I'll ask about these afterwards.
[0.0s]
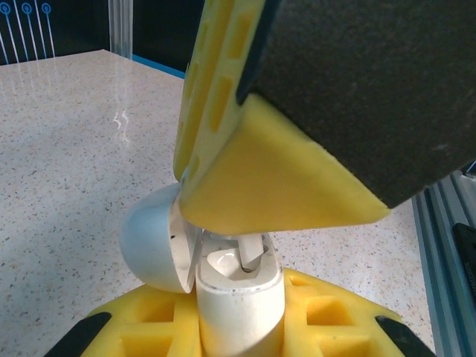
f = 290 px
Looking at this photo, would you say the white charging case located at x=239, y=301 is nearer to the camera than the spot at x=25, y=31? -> Yes.
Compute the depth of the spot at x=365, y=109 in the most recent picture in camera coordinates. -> Around 1.6 in.
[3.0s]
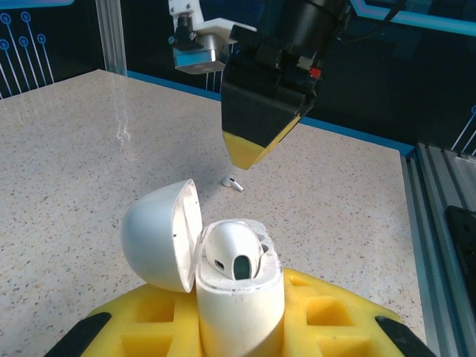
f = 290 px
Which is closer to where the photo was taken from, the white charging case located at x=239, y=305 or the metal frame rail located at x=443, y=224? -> The white charging case.
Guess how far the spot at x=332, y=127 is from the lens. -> Around 23.9 in.
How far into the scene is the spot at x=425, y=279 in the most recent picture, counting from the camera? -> Around 12.5 in.
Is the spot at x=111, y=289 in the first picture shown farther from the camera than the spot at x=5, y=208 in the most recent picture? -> No.
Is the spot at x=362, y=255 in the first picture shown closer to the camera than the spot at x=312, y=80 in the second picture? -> No.
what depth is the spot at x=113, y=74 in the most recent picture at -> Around 27.4 in.
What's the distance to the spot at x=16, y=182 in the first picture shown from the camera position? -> Around 11.4 in.
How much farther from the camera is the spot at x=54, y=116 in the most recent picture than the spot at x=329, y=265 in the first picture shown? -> 8.0 in.
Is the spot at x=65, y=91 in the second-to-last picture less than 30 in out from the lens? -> Yes.
